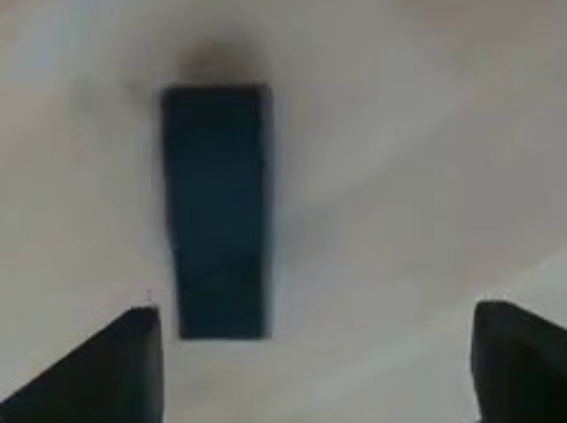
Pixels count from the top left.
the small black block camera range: 161 mm
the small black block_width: 21 mm
